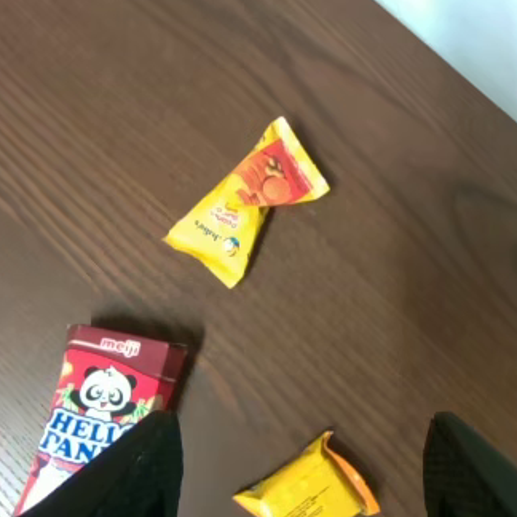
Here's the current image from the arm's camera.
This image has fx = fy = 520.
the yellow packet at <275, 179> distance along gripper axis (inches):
12
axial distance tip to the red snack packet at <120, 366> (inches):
7
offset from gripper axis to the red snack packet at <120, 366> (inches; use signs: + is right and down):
[-4, 5]
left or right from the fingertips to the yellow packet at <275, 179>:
left
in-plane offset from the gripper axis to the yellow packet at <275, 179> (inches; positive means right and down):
[-1, 2]
